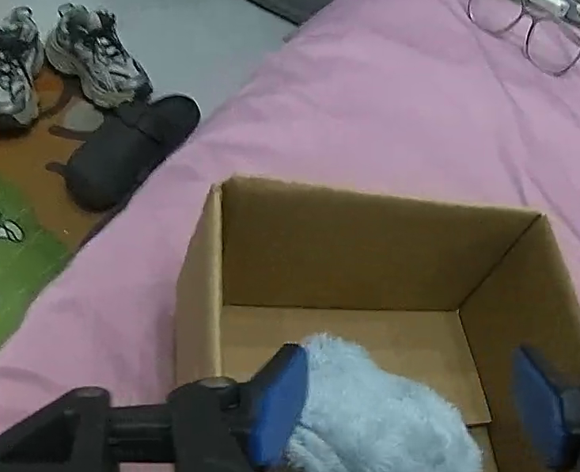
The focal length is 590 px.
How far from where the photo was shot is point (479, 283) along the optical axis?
302mm

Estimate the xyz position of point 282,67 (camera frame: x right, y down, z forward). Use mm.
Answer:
(-9, -129, 445)

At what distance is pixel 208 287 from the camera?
206 millimetres

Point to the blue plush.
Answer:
(376, 433)

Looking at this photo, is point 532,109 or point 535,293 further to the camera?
point 532,109

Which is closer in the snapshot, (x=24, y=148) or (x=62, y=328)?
(x=62, y=328)

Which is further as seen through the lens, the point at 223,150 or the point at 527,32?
the point at 527,32

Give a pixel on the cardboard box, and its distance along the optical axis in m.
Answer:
(372, 243), 0.269 m

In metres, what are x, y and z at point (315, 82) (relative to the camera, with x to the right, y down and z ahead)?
(0.017, -0.114, 0.430)

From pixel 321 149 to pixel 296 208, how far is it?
0.151 metres

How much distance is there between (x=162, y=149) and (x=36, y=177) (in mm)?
218

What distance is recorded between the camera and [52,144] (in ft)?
3.101

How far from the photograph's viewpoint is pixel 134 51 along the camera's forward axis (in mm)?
1170

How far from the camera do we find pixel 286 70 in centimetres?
43.9

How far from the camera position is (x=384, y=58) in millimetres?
462

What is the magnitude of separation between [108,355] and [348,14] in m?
0.373

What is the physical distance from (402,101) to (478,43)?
138 mm

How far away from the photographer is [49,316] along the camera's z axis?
279 mm

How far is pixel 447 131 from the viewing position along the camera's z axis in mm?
427
